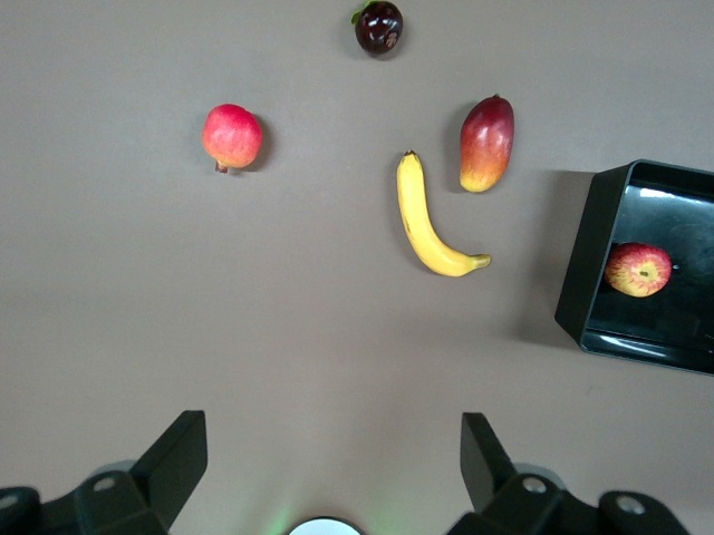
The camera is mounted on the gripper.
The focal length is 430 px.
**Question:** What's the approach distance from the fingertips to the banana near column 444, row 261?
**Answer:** 0.429m ahead.

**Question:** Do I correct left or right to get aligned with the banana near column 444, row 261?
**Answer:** Hmm, right.

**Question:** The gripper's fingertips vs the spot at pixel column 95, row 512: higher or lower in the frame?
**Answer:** In the frame, the gripper's fingertips appear higher than the spot at pixel column 95, row 512.

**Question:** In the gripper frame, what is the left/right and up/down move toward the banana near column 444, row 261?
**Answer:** The gripper should go 0.124m right and 0.040m up.

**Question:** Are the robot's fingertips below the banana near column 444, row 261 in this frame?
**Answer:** Yes.

